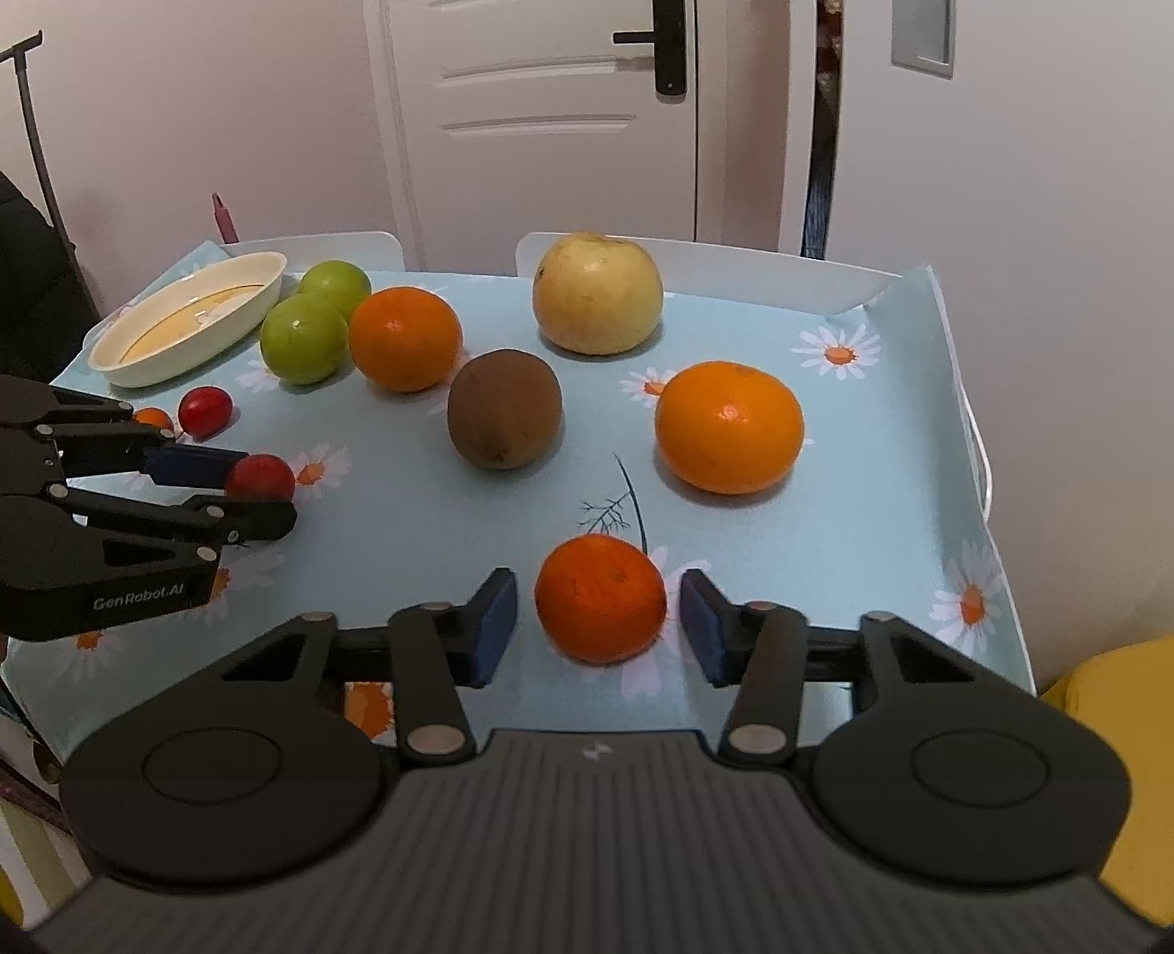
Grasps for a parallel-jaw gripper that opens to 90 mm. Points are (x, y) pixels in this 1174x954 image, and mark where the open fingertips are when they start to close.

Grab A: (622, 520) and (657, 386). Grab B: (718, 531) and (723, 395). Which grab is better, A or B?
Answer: B

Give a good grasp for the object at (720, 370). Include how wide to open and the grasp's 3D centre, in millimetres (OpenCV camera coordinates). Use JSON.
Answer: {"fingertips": [[628, 440], [817, 475]], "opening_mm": 77, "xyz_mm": [51, 3, 212]}

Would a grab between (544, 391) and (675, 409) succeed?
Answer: No

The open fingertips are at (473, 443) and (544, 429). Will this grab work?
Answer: No

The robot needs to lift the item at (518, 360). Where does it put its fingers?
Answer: [[429, 447], [589, 418]]

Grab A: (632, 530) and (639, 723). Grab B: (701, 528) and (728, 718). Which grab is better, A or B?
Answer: A

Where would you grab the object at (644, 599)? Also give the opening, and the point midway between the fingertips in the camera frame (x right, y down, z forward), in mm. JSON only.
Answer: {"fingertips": [[507, 622], [691, 609]], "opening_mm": 58, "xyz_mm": [2, 52, 167]}

